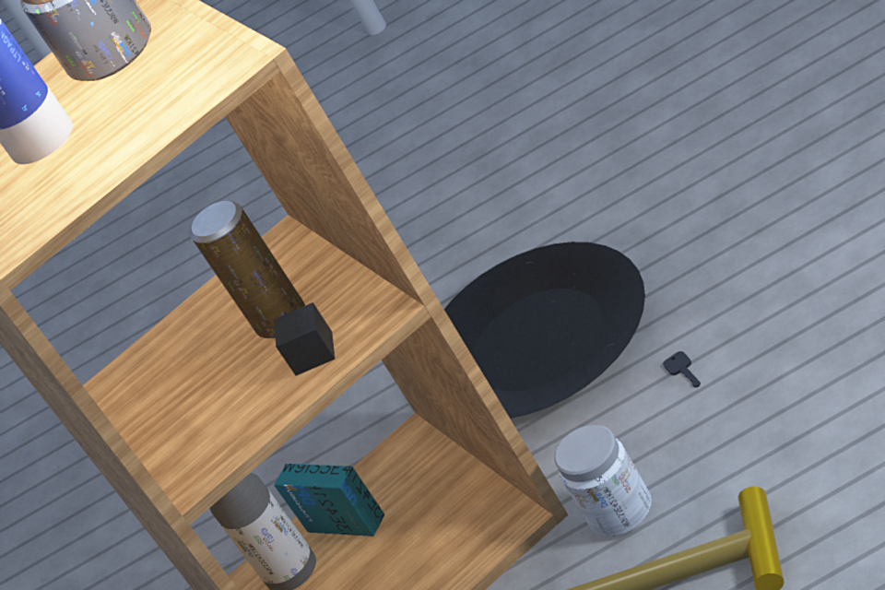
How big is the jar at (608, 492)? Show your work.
Physical span ≈ 10.8 cm
Opposite edges: (573, 430), (630, 529)
Span in the image = √((630 − 573)² + (529 − 430)²) = 114 px
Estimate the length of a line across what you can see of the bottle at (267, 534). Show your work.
Physical span ≈ 5.7 cm
Opposite edges: (243, 553), (288, 519)
Span in the image = √((288 − 243)² + (553 − 519)²) = 56 px
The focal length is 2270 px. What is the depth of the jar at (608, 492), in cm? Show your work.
Depth = focal length × physical span / span in the image = 2270 × 10.8 / 114 = 215.1 cm
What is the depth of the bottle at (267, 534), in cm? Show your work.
Depth = focal length × physical span / span in the image = 2270 × 5.7 / 56 = 231.1 cm
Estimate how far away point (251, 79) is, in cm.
185.5
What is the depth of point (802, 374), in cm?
221.9
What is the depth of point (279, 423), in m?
2.004
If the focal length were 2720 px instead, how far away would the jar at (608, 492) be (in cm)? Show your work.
Depth = focal length × physical span / span in the image = 2720 × 10.8 / 114 = 257.7 cm
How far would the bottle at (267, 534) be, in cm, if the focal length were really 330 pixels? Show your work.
Depth = focal length × physical span / span in the image = 330 × 5.7 / 56 = 33.6 cm
